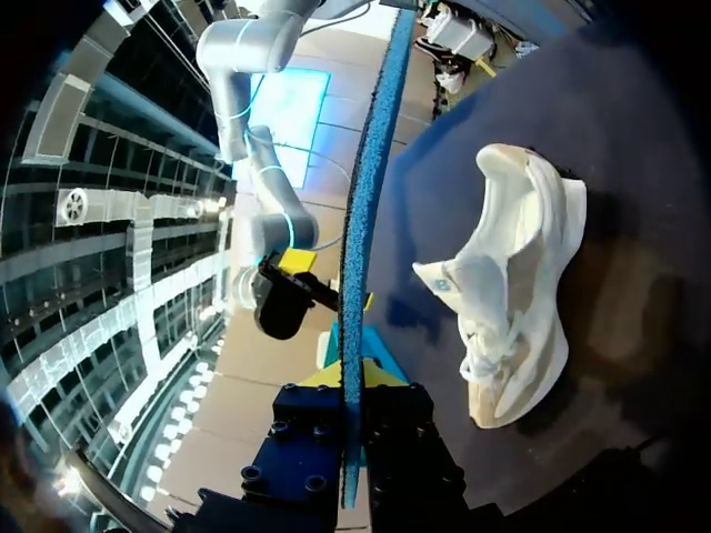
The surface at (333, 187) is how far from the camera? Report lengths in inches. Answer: 85.4 inches.
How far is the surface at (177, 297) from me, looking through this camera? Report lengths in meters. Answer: 4.672 meters.
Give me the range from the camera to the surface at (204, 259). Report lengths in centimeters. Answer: 566.4 centimeters.
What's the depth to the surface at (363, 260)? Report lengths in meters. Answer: 0.067 meters.
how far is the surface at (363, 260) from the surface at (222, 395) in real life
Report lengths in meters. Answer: 2.533 meters.
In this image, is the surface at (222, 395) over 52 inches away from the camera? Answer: Yes.
